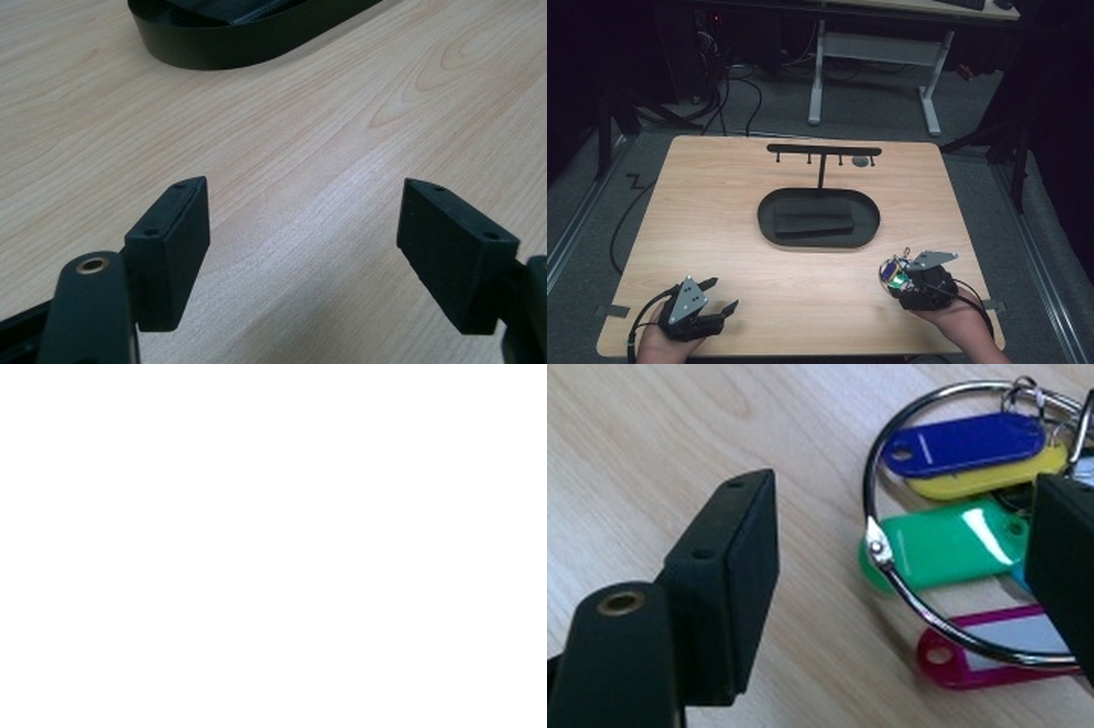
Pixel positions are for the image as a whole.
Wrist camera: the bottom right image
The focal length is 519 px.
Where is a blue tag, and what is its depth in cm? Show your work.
Position in the image: (964, 441)
Edge pixels: (883, 459), (1042, 430)
Size in the image = √((1042 - 883)² + (459 - 430)²) = 162 px
Real size ≈ 4.7 cm
Depth = focal length × real size / size in the image = 519 × 4.7 / 162 = 15.1 cm
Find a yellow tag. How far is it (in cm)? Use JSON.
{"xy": [976, 486], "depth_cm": 14.2}
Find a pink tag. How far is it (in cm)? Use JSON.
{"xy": [947, 669], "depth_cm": 12.8}
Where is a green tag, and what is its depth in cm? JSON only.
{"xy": [945, 540], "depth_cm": 14.2}
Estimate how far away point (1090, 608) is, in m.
0.080
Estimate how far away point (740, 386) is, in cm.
16.3
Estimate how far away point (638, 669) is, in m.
0.056
